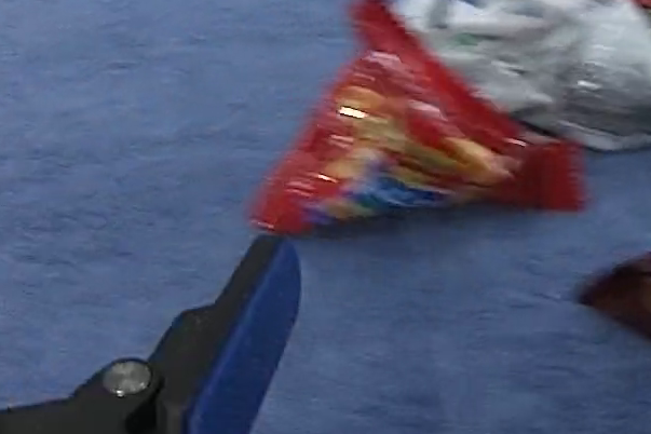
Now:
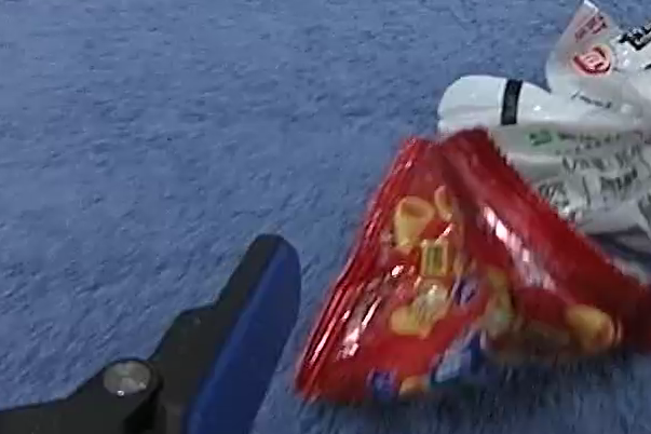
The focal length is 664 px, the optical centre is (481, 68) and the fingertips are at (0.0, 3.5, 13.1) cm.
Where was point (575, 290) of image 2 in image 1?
[478, 142]
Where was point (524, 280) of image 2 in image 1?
[434, 130]
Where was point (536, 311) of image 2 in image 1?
[444, 154]
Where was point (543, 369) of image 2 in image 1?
[455, 203]
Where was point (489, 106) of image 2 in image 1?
[421, 14]
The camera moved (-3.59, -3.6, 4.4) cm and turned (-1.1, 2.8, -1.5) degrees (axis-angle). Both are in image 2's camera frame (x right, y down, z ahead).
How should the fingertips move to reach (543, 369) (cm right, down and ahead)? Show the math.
Match in image 1: (455, 203)
Lens distortion: too large to triangulate
Estimated depth ~ 16.2 cm
Right of the camera ~ 1.6 cm
Down from the camera ~ 7.9 cm
From the fingertips = (right, down, depth) - fingertips = (1.6, 7.9, 16.2) - (0.0, 3.5, 13.1) = (1.6, 4.4, 3.1) cm
Would the fingertips close on that exact spot? no
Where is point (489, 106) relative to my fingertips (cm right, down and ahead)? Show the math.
Match in image 1: (421, 14)
Lens distortion: small
With the camera's turn undone = (421, 14) rotated by (1.1, -2.8, 1.5) degrees = (390, -1)
Disparity in y = -1 - 106 = -107 px
Pixels from centre = -1 - 68 = -69 px
Depth = (focal length * move down - pixels from centre * move ahead) / disparity = (664 * (-3.6) - (-69) * 4.4) / (-107) = (-2390.4 - (-303.6)) / (-107) = -2086.8 / (-107) = 19.5 cm
Right of the camera = (x - centre x) * depth / focal length = (489 - 481) * 19.5 / 664 = 0.2 cm
Down from the camera = (y - centre y) * depth / focal length = (106 - 68) * 19.5 / 664 = 1.1 cm
From the fingertips = (right, down, depth) - fingertips = (0.2, 1.1, 19.5) - (0.0, 3.5, 13.1) = (0.2, -2.4, 6.4) cm
Would the fingertips close on that exact spot? no
